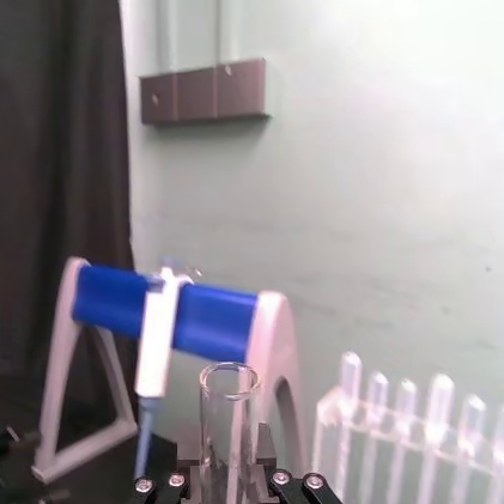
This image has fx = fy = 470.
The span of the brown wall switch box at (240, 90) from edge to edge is eight centimetres.
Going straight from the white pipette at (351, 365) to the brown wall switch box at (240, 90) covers fifty-five centimetres.
